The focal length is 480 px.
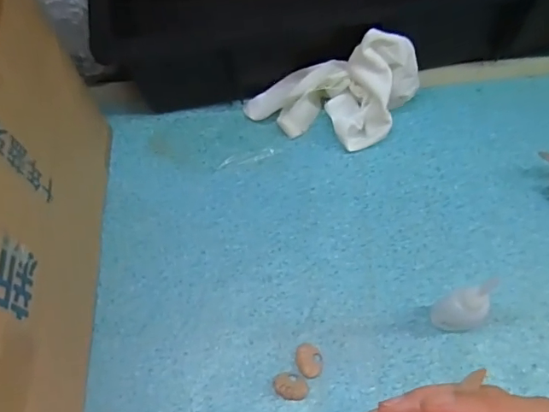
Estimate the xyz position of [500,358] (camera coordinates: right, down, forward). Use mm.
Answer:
(169, 114, 344)

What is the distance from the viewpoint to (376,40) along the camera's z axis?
0.386m

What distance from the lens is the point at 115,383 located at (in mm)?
353

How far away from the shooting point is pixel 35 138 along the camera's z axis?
1.000 ft

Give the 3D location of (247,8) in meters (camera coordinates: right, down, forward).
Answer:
(-0.032, -0.238, 0.608)

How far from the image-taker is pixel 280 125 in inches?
17.04

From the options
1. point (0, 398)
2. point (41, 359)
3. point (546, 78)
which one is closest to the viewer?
point (0, 398)

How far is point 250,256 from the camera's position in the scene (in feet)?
1.283

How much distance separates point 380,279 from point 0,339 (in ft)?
0.845

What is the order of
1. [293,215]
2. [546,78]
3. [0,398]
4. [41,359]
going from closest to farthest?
[0,398] < [41,359] < [293,215] < [546,78]

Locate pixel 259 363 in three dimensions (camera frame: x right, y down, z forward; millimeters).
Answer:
(-10, 118, 353)

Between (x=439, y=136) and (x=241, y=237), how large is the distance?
0.196 metres

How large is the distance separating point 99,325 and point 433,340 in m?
0.257

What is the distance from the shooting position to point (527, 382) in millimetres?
338

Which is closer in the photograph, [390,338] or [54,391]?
[54,391]

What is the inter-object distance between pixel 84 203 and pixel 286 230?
159mm

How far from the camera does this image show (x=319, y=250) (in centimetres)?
38.8

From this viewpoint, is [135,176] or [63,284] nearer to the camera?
[63,284]

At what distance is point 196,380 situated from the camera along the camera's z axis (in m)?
0.350

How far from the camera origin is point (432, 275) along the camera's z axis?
14.72 inches

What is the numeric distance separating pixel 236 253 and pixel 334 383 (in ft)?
0.420

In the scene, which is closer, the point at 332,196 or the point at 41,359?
the point at 41,359

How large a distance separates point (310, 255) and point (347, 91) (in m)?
0.146
